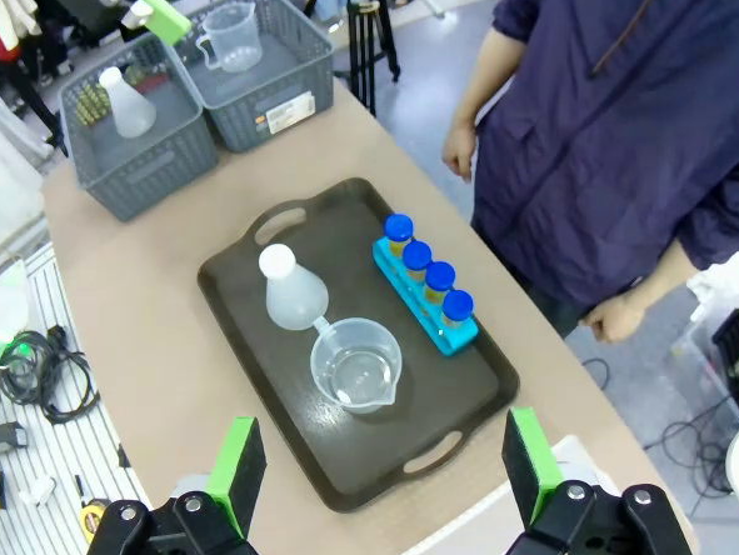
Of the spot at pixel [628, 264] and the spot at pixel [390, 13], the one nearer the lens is the spot at pixel [628, 264].
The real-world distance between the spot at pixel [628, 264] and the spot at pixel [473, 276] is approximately 236 millimetres.
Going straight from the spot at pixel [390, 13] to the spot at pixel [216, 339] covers 2269 millimetres.
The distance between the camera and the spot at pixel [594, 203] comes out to 548 millimetres.
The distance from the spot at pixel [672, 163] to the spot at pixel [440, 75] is 1786 millimetres.
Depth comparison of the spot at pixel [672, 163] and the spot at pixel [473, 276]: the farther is the spot at pixel [473, 276].
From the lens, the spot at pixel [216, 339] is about 603 millimetres away.
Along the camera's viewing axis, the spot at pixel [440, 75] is 2017 millimetres out.
